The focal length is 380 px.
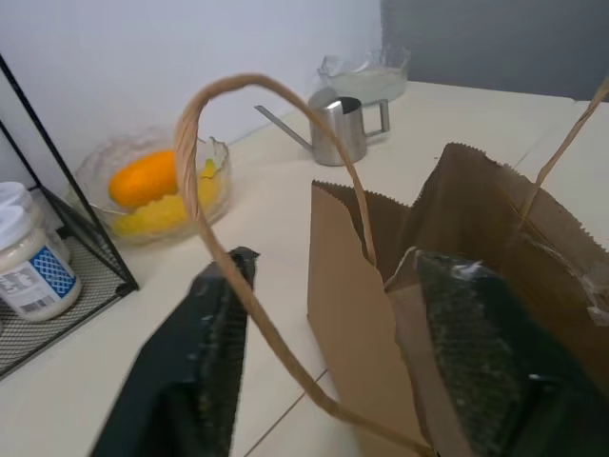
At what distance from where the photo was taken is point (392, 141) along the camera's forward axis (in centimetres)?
53.0

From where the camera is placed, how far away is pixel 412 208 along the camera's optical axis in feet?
0.69

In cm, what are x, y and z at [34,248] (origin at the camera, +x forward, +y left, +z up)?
(31.8, 23.1, -1.4)

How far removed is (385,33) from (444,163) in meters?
0.71

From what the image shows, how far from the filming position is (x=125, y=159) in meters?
0.48

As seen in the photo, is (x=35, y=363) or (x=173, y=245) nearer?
(x=35, y=363)

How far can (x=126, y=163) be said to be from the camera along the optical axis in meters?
0.48

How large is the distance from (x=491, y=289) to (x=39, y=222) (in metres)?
0.39

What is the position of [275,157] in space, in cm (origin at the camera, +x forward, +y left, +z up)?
(54.7, 4.1, 10.9)

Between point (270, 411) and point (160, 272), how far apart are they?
19.7cm

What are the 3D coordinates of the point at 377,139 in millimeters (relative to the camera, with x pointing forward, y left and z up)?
(543, -107, 135)

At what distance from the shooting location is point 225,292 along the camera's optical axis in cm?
7.5

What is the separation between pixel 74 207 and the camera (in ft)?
1.27

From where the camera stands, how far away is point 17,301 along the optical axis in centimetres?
32.3

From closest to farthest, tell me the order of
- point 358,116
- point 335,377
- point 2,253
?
1. point 335,377
2. point 2,253
3. point 358,116

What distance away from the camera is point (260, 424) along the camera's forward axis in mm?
242

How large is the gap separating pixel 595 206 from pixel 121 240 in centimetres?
47.8

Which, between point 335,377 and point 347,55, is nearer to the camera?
point 335,377

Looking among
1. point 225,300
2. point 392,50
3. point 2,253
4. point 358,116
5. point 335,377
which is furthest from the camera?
point 392,50

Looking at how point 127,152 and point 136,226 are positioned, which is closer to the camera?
point 136,226

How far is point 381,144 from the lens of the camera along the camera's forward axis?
0.53 m

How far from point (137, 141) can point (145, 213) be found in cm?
15.4

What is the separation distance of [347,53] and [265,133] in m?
0.27
